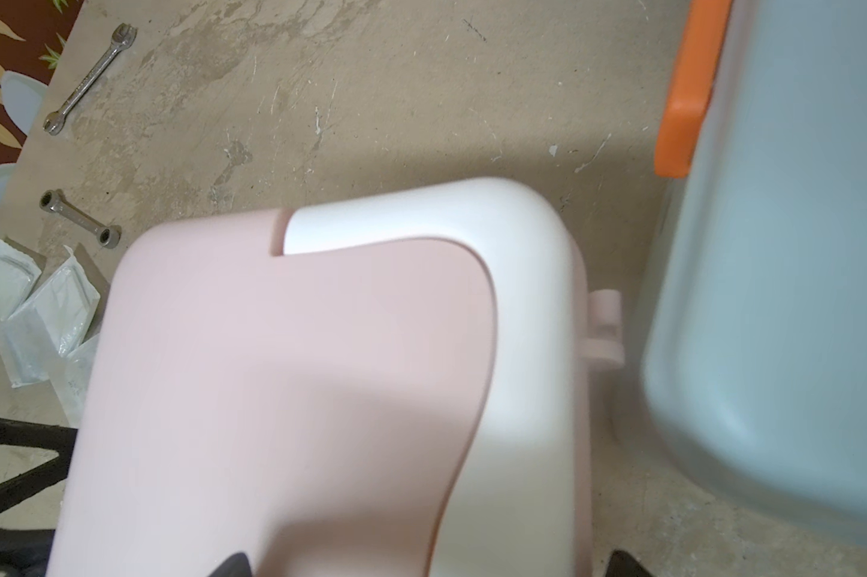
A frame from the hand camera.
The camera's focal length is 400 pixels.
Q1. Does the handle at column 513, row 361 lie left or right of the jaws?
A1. right

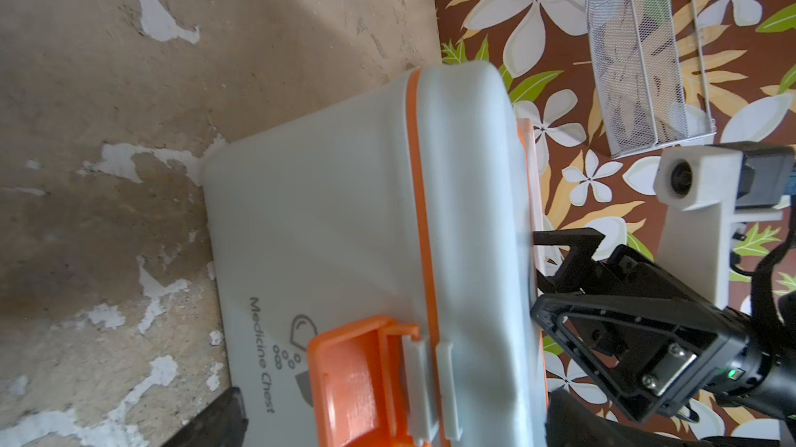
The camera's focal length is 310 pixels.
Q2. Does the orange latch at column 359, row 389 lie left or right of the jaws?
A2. left

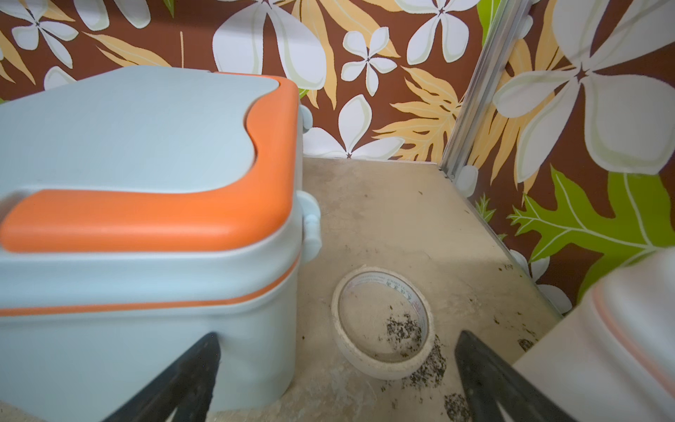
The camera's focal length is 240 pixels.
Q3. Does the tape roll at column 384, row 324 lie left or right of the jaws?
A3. right

